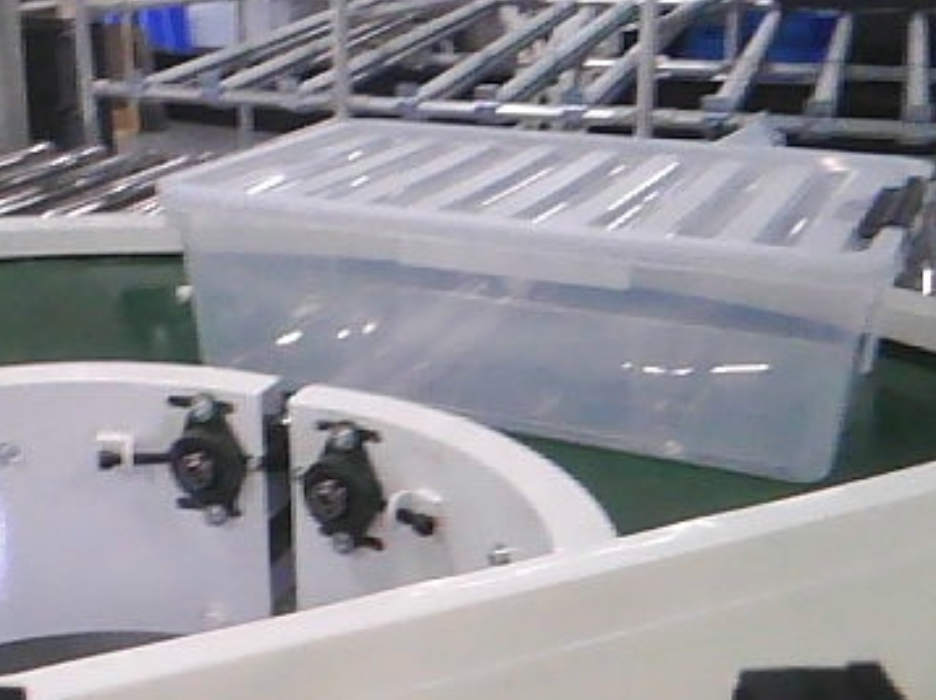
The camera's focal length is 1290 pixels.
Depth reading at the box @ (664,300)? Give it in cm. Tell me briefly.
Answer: The distance from the camera to the box @ (664,300) is 90.7 cm.
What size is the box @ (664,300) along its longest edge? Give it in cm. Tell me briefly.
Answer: The longest visible dimension of the box @ (664,300) is 53.6 cm.
